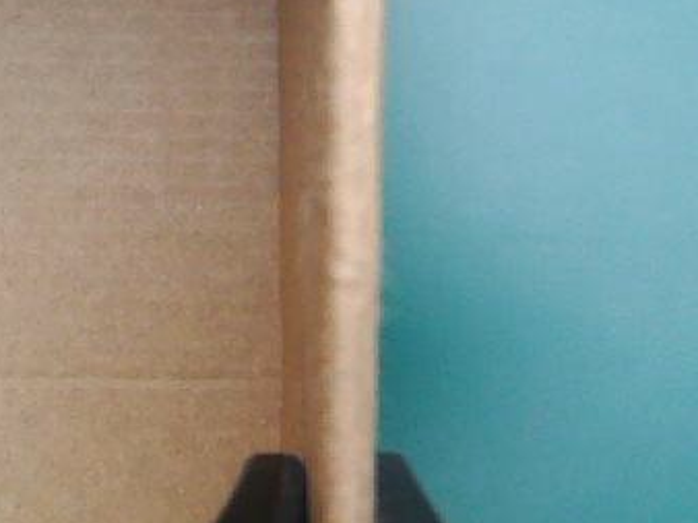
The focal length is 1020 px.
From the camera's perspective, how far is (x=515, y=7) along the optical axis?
190mm

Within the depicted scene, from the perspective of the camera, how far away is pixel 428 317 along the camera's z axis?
195mm

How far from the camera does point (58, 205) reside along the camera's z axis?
0.17 metres

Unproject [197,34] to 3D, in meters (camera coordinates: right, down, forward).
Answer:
(-0.025, -0.037, 0.166)

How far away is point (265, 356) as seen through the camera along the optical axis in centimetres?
17.9

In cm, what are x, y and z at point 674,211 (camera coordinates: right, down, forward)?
(6.1, -0.9, 19.5)

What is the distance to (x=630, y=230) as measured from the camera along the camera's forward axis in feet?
0.64

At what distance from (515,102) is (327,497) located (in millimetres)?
118

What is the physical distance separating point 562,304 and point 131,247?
82mm

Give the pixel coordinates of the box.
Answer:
(333, 122)

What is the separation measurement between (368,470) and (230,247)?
9.1 cm

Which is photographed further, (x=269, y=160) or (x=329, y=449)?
(x=269, y=160)

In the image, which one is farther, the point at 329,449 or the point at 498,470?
the point at 498,470

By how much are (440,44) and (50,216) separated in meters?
0.08

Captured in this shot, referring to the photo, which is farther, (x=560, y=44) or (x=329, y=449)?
(x=560, y=44)

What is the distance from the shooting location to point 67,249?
17.5 cm

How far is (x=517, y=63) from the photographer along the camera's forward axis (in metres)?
0.19

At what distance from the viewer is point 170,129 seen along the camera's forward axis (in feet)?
0.56
